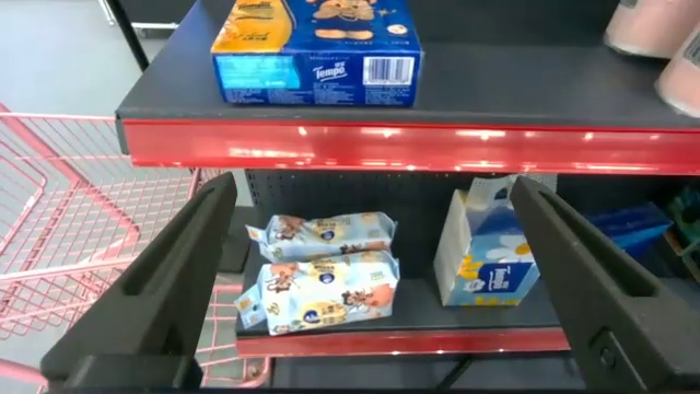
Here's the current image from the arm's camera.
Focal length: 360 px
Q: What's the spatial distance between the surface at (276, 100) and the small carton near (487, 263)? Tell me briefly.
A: Estimated: 38.8 cm.
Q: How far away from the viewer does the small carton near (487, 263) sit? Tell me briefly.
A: 52.8 cm, roughly.
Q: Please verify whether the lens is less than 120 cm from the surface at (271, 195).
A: Yes.
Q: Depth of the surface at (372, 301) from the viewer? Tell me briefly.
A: Estimated at 56.3 cm.
